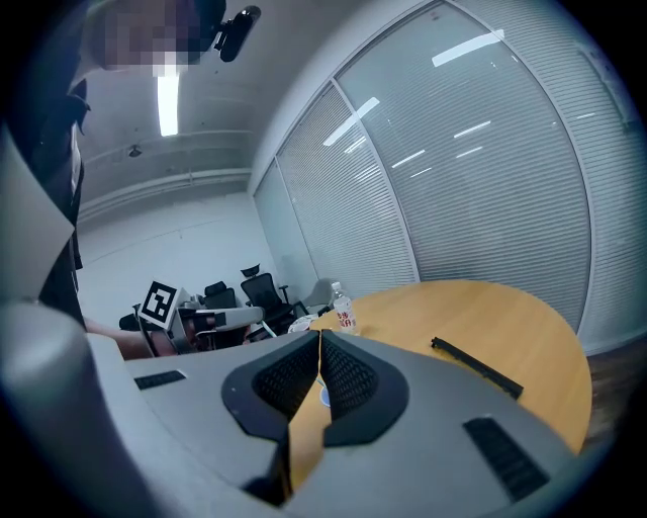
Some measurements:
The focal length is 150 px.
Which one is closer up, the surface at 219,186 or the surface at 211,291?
the surface at 211,291
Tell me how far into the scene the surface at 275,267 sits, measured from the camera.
~2.61 meters
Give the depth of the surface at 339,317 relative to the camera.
~0.53 meters
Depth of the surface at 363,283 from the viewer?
~1.26 meters
